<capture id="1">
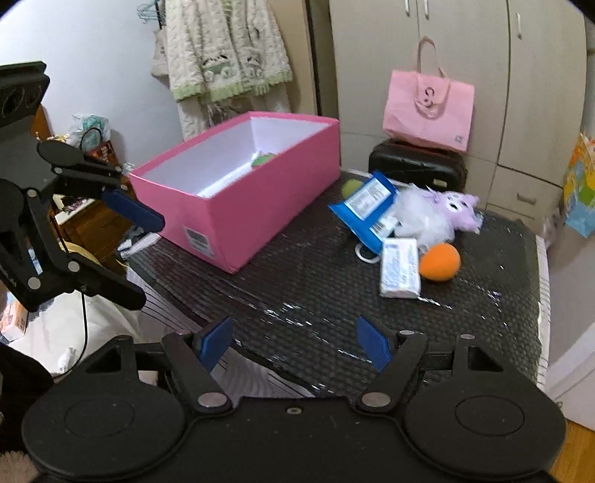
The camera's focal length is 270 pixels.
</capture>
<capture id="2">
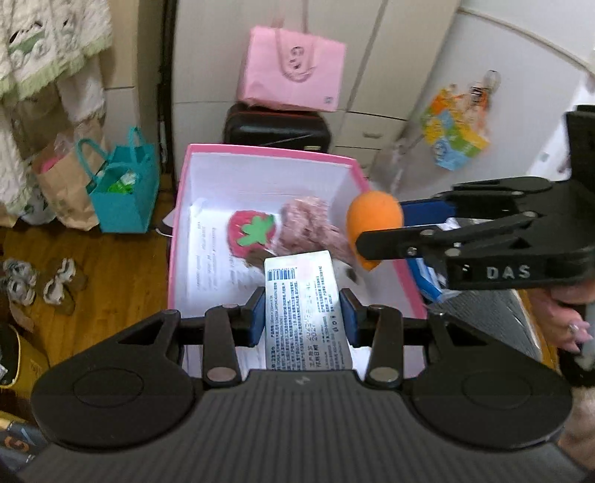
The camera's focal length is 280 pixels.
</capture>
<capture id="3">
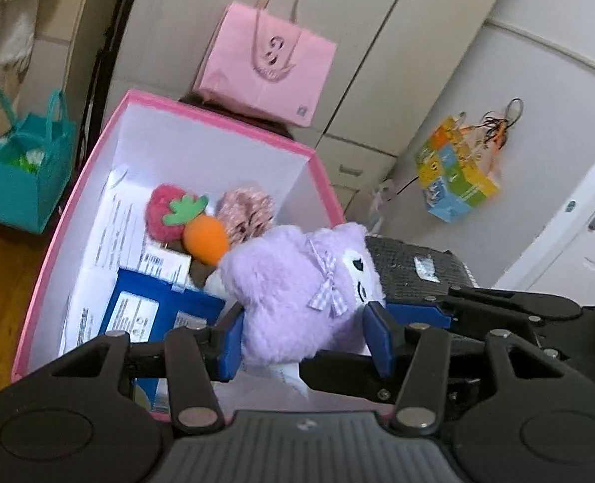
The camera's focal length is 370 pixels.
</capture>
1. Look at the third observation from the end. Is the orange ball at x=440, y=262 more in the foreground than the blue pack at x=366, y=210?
Yes.
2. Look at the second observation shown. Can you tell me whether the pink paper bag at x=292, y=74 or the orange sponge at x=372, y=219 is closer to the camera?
The closer one is the orange sponge.
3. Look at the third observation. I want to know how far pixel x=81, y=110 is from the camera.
Pixel x=81, y=110 sits about 102.1 centimetres away.
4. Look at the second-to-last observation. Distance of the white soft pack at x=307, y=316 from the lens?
13.2 centimetres, roughly.
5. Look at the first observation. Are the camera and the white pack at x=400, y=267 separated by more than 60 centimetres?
No.
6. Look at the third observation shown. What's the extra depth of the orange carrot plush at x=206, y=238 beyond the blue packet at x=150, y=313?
Around 6.2 centimetres deeper.
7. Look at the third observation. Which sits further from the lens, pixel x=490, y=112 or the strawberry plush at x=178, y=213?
Pixel x=490, y=112 is further.
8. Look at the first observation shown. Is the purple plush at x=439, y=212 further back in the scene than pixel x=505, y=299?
Yes.
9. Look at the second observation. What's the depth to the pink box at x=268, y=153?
The pink box at x=268, y=153 sits about 30.7 centimetres away.
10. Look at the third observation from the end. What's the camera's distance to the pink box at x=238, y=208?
About 29.0 centimetres.
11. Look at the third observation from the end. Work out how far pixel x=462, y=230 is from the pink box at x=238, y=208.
Just about 27.7 centimetres.
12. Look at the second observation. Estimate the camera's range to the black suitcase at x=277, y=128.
About 82.6 centimetres from the camera.
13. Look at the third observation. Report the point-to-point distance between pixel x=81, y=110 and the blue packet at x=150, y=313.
Around 109.7 centimetres, point to point.
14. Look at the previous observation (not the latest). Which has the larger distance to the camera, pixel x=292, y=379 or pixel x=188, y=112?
My answer is pixel x=188, y=112.
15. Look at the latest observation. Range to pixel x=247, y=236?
35.6 centimetres or so.
